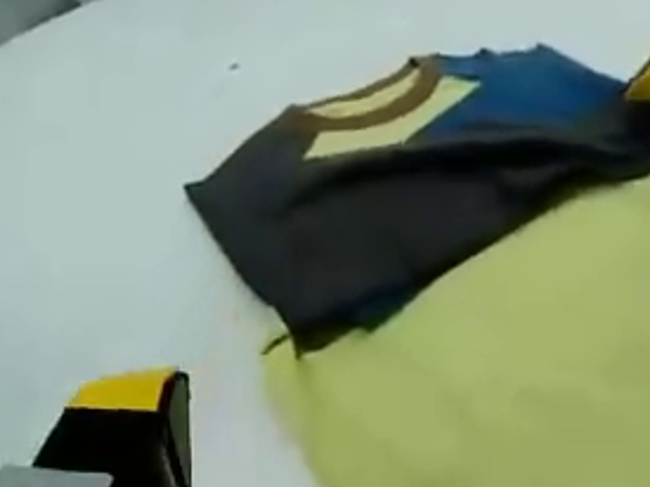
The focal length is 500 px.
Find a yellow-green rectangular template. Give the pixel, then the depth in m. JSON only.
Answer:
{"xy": [644, 391], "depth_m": 0.182}

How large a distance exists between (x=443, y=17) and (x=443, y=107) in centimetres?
20.1

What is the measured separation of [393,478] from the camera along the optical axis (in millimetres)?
189

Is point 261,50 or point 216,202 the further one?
point 261,50

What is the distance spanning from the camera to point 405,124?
14.02 inches

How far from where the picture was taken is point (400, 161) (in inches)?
12.35

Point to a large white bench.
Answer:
[53,202]

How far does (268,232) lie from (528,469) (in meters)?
0.19

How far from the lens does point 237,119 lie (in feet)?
1.34

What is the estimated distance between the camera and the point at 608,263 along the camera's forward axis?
234mm

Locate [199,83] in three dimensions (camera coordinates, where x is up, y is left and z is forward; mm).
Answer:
(149, 132, 476)

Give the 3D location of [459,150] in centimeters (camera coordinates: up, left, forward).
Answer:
(5.9, -8.5, 30.5)

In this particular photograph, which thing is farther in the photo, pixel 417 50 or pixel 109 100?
pixel 109 100

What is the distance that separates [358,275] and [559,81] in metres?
0.24

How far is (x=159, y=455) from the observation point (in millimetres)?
90

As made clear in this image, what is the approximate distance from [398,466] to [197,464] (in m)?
0.09

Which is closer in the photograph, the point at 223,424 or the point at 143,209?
the point at 223,424

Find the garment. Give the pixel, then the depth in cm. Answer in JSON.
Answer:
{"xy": [407, 178], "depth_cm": 30.7}

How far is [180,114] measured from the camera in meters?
0.44

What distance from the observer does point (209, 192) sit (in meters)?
0.33
